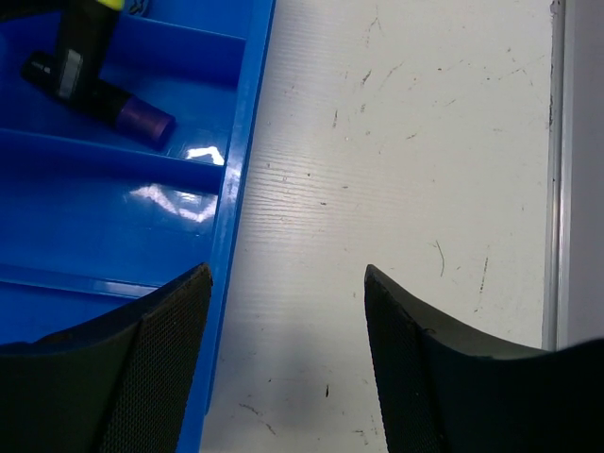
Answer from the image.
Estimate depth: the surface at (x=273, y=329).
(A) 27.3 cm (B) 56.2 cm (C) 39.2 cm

A

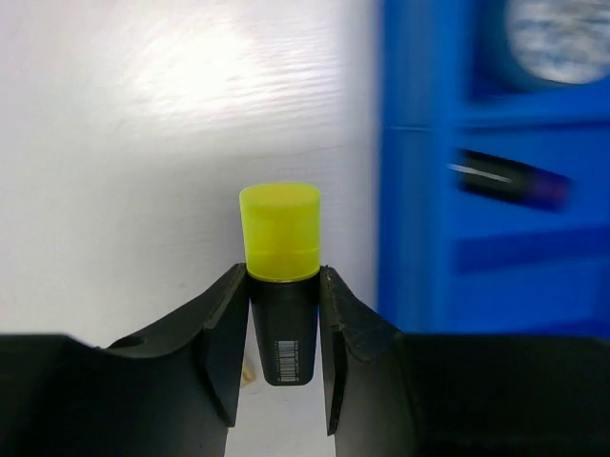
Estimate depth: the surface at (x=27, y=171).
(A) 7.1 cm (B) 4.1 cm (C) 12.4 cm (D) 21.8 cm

D

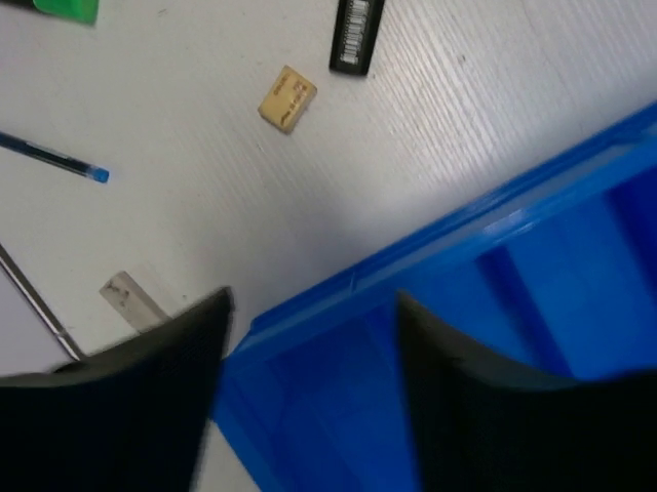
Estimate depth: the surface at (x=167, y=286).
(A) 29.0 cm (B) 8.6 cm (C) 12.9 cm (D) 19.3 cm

A

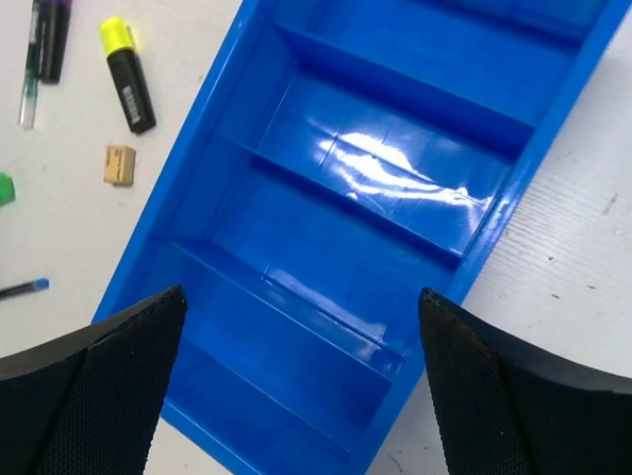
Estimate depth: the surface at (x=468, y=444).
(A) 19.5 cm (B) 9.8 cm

B

